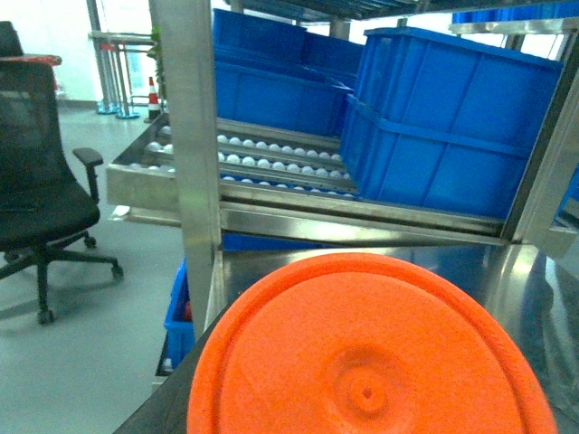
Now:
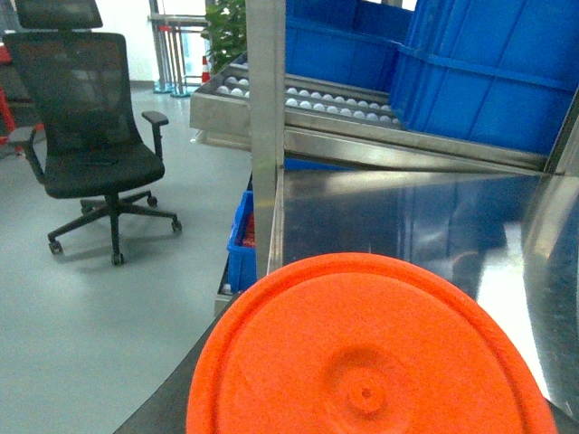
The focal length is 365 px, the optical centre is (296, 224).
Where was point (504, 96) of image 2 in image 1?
[458, 161]
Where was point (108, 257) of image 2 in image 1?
[34, 314]
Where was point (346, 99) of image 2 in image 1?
[293, 149]
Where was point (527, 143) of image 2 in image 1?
[484, 208]
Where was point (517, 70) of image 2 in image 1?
[469, 135]
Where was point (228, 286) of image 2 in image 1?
[168, 361]
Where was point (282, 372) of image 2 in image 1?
moved
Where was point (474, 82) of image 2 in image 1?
[427, 148]
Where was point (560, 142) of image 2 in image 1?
[516, 211]
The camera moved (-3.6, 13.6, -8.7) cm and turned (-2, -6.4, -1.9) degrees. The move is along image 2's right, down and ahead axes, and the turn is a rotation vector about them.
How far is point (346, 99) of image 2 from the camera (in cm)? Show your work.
Match in image 1: (293, 149)
Lens distortion: small
With the camera's turn undone = (293, 149) rotated by (2, 6.4, 1.9) degrees = (337, 136)
Parallax in y = 136 - 99 = 37 px
Pixels from centre = 136 - 224 = -88 px
Depth = (focal length * move down - pixels from centre * move ahead) / parallax = (365 * 13.6 - (-88) * (-8.7)) / 37 = (4964 - 765.6) / 37 = 4198.4 / 37 = 113.5 cm
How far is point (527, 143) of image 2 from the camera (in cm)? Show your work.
Match in image 1: (484, 208)
Lens distortion: small
With the camera's turn undone = (484, 208) rotated by (2, 6.4, 1.9) degrees = (540, 201)
Parallax in y = 201 - 143 = 58 px
Pixels from centre = 201 - 224 = -23 px
Depth = (focal length * move down - pixels from centre * move ahead) / parallax = (365 * 13.6 - (-23) * (-8.7)) / 58 = (4964 - 200.1) / 58 = 4763.9 / 58 = 82.1 cm
